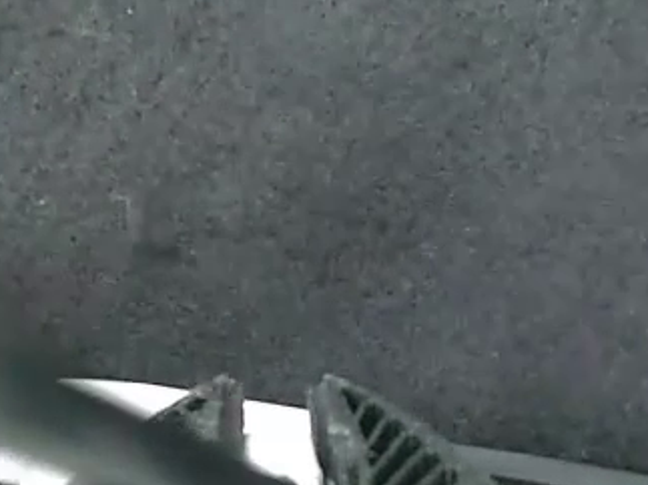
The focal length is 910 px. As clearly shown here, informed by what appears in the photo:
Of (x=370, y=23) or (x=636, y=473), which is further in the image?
(x=370, y=23)

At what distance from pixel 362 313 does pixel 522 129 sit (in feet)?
0.148

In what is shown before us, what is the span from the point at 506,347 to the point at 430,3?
6.7 centimetres

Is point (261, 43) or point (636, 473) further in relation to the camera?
point (261, 43)

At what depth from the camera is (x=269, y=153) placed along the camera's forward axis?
172 mm

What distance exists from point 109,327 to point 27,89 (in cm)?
5.0

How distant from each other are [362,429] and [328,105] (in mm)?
74

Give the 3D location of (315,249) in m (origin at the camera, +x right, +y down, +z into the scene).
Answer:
(-0.001, 0.001, 0.167)

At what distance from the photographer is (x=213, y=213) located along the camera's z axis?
0.170m

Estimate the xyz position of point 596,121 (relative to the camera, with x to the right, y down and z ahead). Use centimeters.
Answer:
(5.0, -2.2, 16.8)

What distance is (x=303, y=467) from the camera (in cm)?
12.0

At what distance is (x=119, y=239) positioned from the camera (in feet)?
0.561

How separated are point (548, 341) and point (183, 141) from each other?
7.7 centimetres

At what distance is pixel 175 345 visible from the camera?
0.544 ft

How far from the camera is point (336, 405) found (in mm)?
124

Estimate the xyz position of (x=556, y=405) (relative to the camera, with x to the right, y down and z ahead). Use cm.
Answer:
(4.1, 2.9, 15.8)

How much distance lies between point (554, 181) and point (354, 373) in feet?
0.166

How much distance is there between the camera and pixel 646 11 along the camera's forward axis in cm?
17.1

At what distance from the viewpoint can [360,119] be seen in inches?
6.75

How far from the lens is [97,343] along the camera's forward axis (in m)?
0.167
